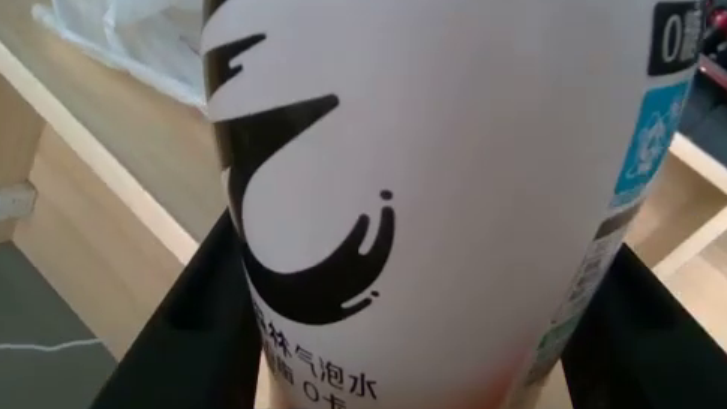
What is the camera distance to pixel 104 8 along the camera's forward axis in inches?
14.27

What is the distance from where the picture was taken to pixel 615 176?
64 mm

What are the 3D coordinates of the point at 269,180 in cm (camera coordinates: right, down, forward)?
(-1.3, -0.3, 6.9)

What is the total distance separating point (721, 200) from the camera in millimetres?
502

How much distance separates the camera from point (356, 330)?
2.90 inches

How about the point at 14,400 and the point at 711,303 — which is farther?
the point at 14,400

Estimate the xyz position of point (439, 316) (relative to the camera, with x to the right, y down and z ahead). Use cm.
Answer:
(1.1, 1.6, 7.0)

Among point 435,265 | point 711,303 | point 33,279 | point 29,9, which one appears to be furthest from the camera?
point 33,279

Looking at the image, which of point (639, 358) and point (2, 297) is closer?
point (639, 358)

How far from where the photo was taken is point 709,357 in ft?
0.242

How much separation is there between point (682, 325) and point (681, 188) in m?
0.597

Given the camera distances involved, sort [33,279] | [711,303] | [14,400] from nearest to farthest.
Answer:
1. [711,303]
2. [14,400]
3. [33,279]

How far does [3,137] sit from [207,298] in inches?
46.72

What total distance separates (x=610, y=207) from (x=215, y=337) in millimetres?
63

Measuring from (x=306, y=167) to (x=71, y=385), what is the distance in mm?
1232

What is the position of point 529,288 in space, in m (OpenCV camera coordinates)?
(0.024, 0.012, 0.070)

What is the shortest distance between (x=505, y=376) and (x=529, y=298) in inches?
0.62

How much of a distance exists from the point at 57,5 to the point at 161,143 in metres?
0.117

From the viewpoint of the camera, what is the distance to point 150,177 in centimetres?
29.7

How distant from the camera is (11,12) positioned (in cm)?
34.4

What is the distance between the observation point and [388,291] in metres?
0.069

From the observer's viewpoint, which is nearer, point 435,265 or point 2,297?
point 435,265

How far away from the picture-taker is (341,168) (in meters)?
0.063
